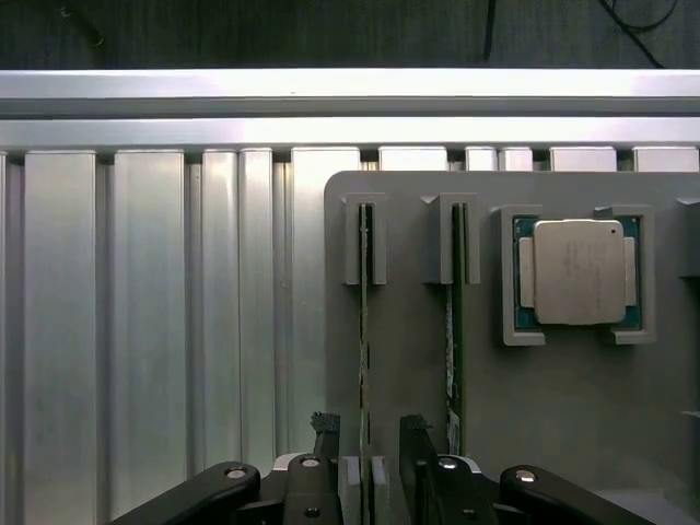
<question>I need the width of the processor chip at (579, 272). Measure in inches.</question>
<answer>1.5 in or so.</answer>
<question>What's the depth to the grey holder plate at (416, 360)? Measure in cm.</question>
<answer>The grey holder plate at (416, 360) sits about 18.5 cm away.</answer>
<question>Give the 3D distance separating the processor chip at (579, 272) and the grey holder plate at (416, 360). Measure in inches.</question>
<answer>It comes to 3.0 in.</answer>
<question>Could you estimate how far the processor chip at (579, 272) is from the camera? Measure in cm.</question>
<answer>The processor chip at (579, 272) sits about 17.5 cm away.</answer>
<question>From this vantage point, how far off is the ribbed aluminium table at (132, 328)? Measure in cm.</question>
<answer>Maybe 19.0 cm.</answer>
